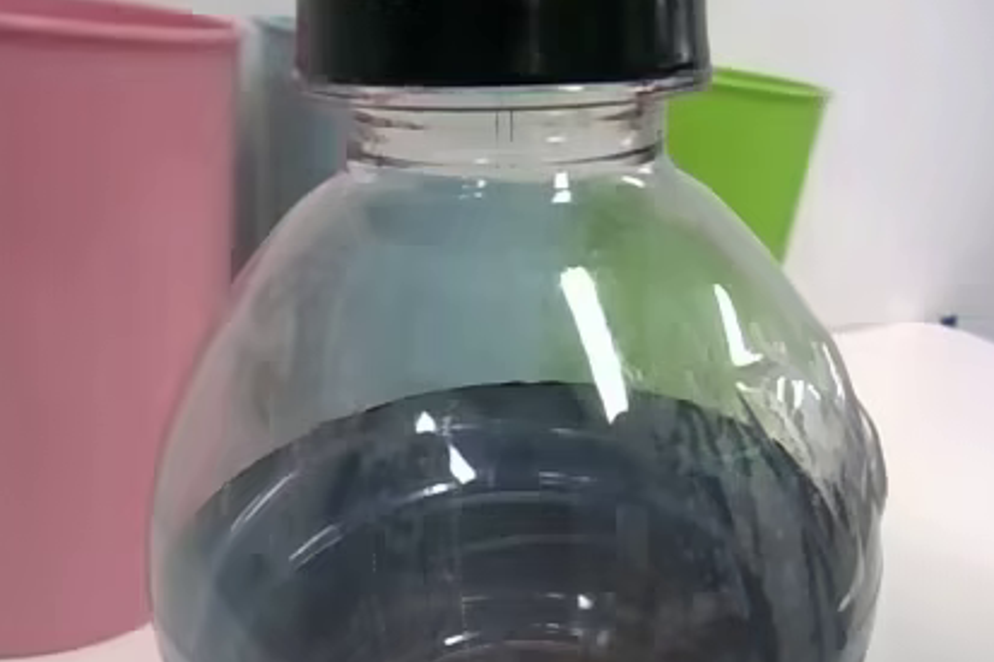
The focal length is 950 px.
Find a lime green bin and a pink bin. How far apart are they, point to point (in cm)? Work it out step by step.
Lime green bin: at (756, 148), depth ≈ 49.9 cm
Pink bin: at (71, 318), depth ≈ 30.3 cm
Gap across the image ≈ 28.8 cm
Depth gap = 49.9 - 30.3 = 19.6 cm
Straight-line distance = √(gap across the image² + depth gap²) = √(28.8² + 19.6²) = 34.8 cm
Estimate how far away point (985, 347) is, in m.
0.892
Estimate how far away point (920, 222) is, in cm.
86.1
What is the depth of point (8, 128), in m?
0.270
